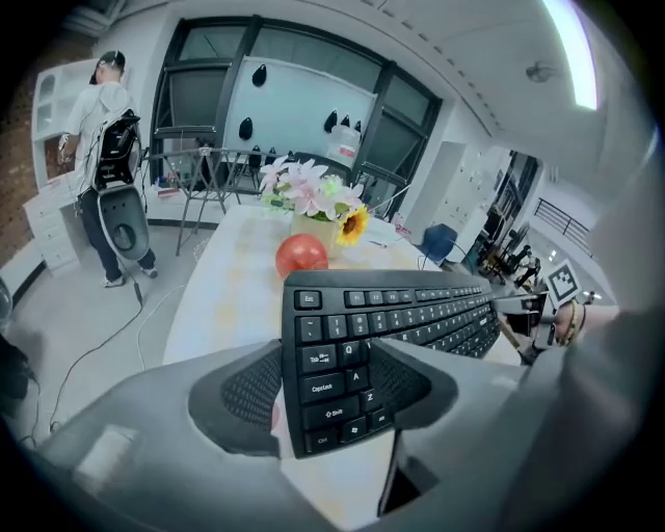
**Of the two, the spot at 184,257 and the spot at 297,388, which one is farther back?**
The spot at 184,257.

**Of the two, the spot at 248,319 and the spot at 474,256, which one is farther back?**
The spot at 474,256.

**Of the two, the spot at 300,373 and the spot at 467,229, which one is farther back?**
The spot at 467,229.

**How far away from the viewer does the spot at 216,268 sit?**
Roughly 0.226 m.

**For the log: distance between the spot at 216,268 and the spot at 300,373?**
Roughly 0.220 m.

**dist the spot at 474,256 to the spot at 184,257?**
Roughly 4.511 m.

